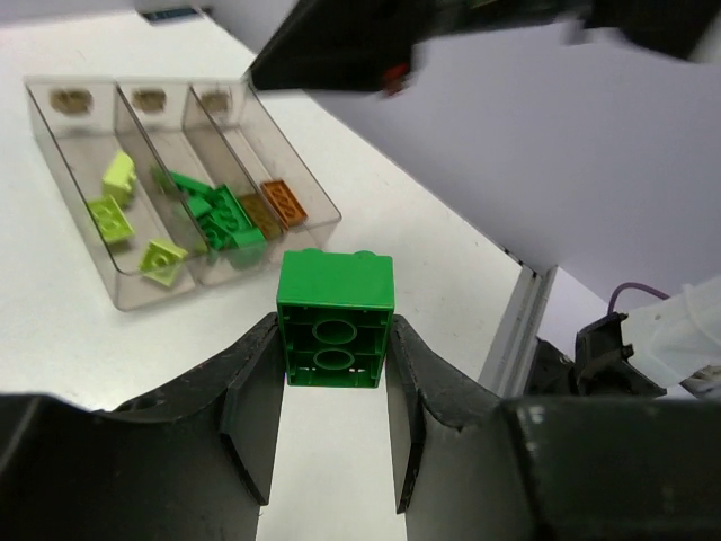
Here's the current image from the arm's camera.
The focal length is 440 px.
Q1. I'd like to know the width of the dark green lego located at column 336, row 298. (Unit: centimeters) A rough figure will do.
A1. 3 centimeters

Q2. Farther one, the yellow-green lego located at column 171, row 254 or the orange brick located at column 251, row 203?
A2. The orange brick

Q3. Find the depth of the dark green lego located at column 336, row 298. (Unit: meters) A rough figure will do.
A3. 0.12 meters

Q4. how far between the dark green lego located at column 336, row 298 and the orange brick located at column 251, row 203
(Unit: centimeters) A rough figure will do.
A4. 38 centimeters

